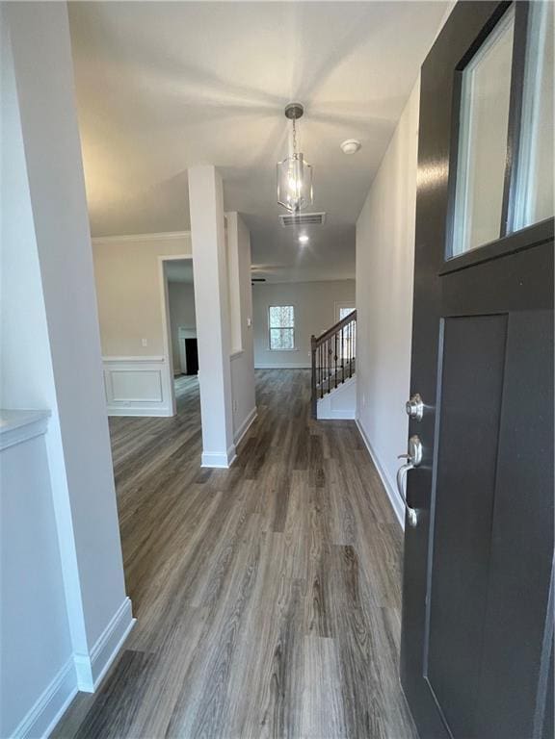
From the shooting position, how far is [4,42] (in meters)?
0.89

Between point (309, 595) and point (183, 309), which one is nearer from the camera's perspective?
point (309, 595)

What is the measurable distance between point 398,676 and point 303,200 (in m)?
2.39

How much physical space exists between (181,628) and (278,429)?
2.75 meters

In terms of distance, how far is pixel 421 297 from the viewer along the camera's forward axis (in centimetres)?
92

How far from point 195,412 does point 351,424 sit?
246cm

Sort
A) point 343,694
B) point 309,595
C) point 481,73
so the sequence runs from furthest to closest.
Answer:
point 309,595, point 343,694, point 481,73

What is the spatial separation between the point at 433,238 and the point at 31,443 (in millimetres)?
1314

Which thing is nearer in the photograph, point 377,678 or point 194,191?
point 377,678

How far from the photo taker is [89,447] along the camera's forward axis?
46.4 inches

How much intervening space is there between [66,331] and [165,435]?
318 cm

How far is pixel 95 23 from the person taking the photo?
4.42ft

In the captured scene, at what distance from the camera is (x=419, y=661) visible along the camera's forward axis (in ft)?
3.08

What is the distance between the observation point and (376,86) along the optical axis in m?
1.73

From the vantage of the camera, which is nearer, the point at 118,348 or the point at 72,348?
the point at 72,348

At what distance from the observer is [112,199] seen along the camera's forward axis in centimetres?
328

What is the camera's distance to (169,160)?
251 cm

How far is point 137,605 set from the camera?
4.99 ft

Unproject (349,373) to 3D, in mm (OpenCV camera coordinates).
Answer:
(1081, 65, 4777)

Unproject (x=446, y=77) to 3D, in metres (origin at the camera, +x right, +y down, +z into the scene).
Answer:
(0.40, -0.69, 0.75)

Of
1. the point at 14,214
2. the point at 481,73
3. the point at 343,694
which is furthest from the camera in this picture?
the point at 343,694

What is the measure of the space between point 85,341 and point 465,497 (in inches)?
49.8

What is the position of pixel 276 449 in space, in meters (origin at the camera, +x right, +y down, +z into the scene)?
(-0.02, 0.86, 3.41)
